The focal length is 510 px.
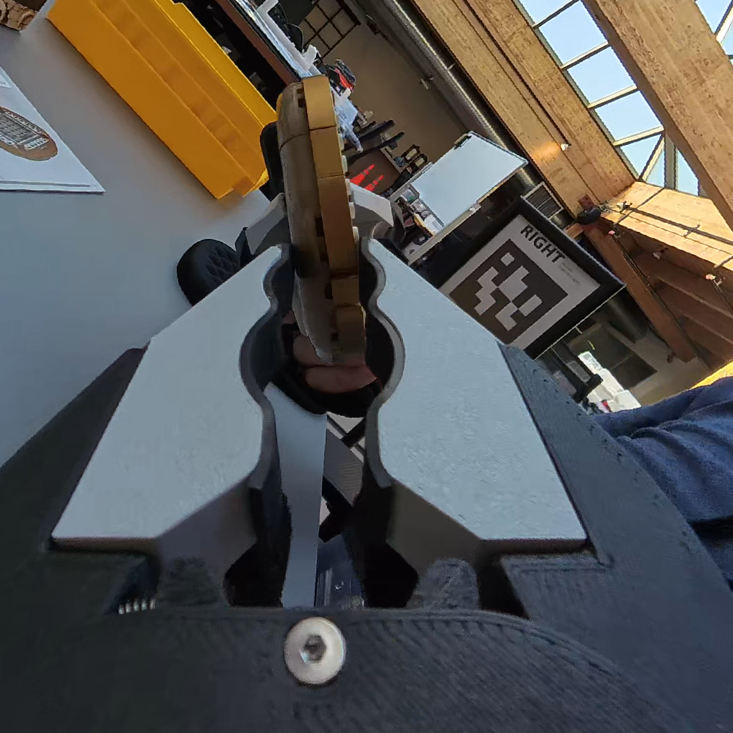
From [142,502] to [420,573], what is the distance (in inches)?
1.59

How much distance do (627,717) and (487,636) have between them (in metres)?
0.013

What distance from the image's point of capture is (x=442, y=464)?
77mm

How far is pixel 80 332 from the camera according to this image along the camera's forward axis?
0.268 m

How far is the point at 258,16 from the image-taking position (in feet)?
5.486

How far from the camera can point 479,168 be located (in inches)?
126.51

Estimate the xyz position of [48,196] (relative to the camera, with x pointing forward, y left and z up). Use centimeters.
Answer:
(31.2, 21.2, 11.4)

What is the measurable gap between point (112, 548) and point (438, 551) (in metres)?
0.041

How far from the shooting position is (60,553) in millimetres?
65

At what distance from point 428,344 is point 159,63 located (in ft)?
1.890

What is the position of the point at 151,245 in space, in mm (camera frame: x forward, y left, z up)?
(387, 173, 98)

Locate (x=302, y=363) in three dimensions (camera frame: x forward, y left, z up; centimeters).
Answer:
(28.5, 3.7, 0.4)

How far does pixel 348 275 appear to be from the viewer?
14.0cm

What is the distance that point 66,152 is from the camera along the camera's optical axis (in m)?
0.358

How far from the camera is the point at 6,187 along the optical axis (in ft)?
0.917

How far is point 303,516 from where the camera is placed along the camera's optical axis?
0.347 metres
